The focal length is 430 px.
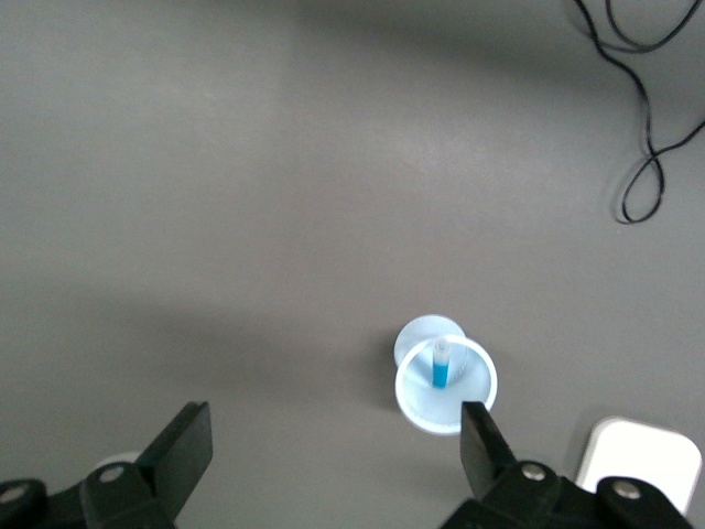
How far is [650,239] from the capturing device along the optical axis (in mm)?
462

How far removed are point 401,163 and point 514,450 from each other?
1.149 feet

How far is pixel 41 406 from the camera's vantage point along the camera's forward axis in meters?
0.480

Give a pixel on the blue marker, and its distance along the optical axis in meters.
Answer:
[441, 366], 0.390 meters

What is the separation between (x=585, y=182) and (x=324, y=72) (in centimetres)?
30.2

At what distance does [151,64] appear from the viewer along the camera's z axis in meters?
0.440

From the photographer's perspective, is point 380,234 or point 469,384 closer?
point 469,384

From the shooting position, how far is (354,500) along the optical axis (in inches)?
19.47

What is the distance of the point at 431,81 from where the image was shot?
0.443 metres

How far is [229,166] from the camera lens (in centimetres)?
45.2

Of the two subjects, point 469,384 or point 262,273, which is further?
point 262,273

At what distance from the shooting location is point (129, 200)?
0.455 m

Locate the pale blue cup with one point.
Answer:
(418,395)

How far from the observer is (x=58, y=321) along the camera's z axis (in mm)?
470

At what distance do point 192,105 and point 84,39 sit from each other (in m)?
0.128

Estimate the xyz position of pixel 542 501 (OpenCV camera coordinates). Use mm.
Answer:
(42, 52, 94)

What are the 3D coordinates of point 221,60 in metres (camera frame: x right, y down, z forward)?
(-0.139, -0.214, 0.440)

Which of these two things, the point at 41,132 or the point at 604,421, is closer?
the point at 41,132

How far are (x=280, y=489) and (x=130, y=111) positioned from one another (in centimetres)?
45.1
